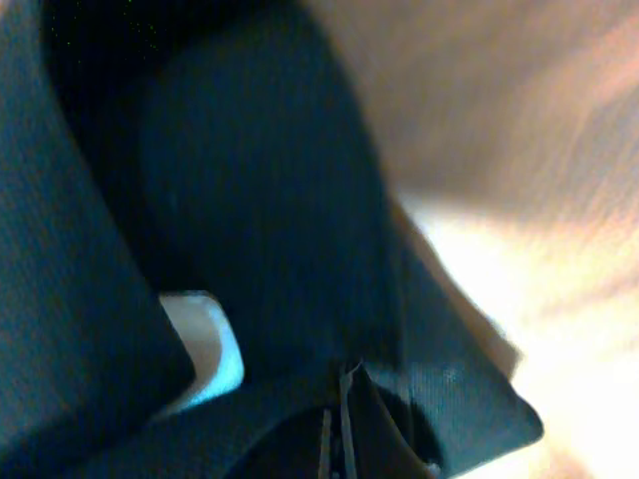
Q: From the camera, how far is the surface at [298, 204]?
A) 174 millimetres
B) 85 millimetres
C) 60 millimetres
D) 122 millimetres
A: D
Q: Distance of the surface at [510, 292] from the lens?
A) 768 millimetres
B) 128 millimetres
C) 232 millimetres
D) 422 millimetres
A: B
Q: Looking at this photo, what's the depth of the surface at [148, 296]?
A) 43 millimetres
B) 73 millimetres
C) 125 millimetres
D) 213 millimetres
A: C
